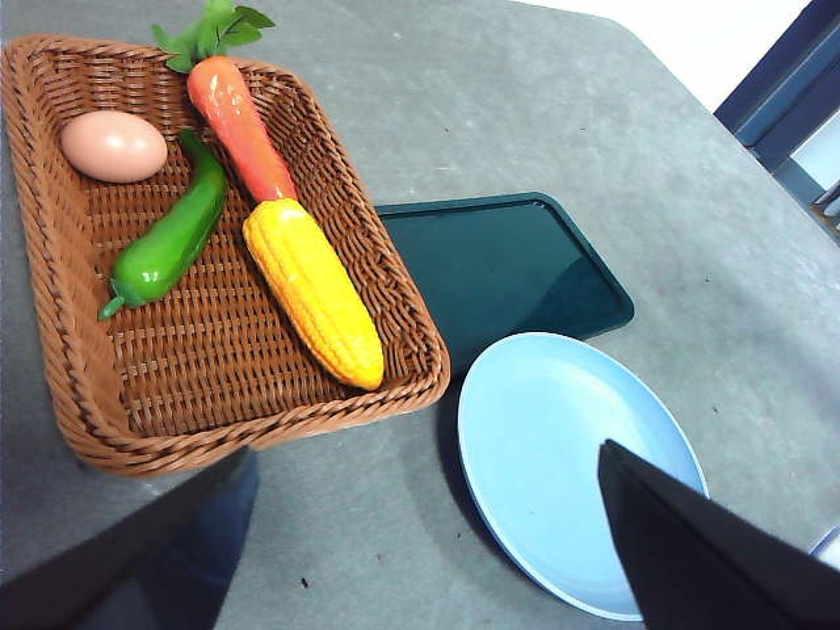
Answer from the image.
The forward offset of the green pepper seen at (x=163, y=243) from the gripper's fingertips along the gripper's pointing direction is 22.6 centimeters.
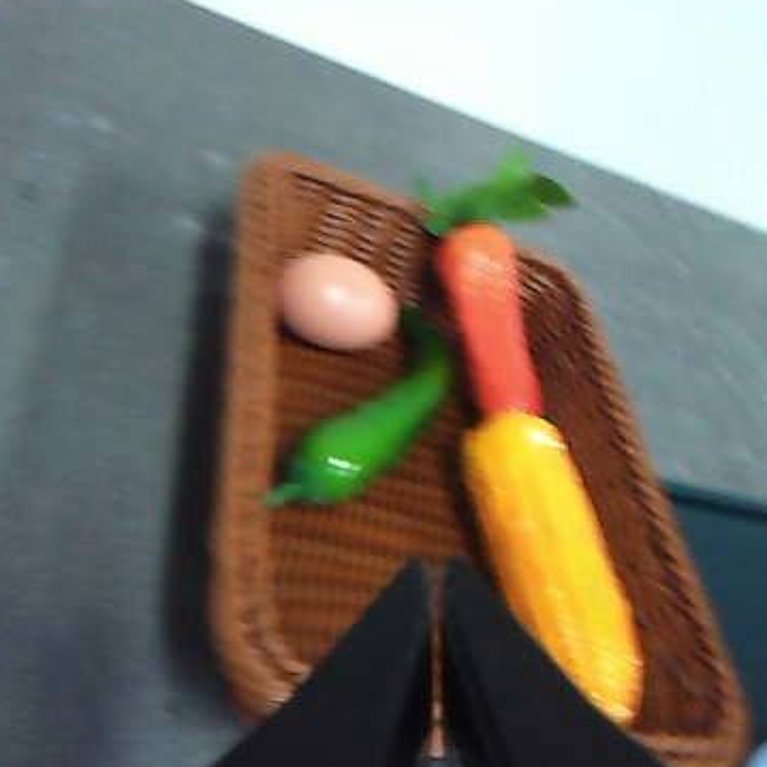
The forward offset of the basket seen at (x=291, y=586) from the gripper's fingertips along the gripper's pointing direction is 19.6 centimeters.
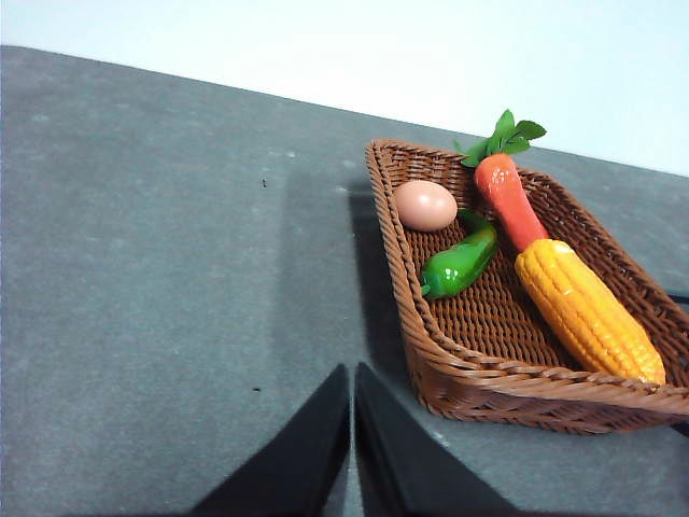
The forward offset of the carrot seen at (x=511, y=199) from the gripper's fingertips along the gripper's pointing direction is 31.0 centimeters.
